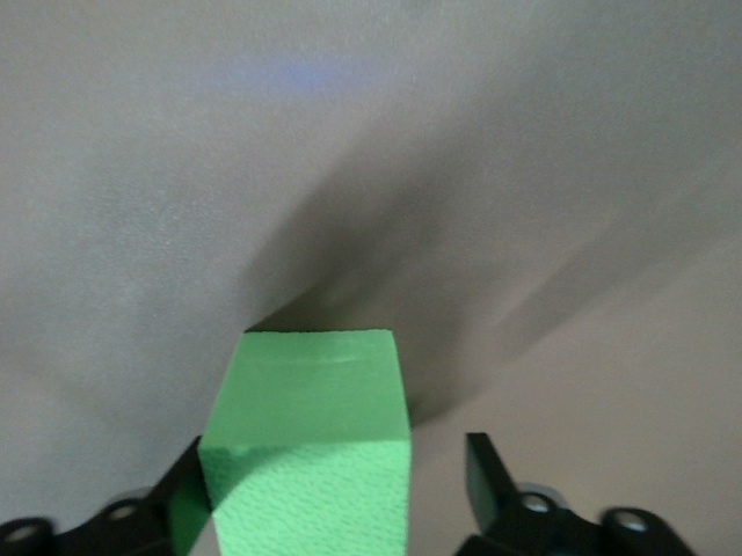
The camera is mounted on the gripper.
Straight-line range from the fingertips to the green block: 4.3 centimeters.
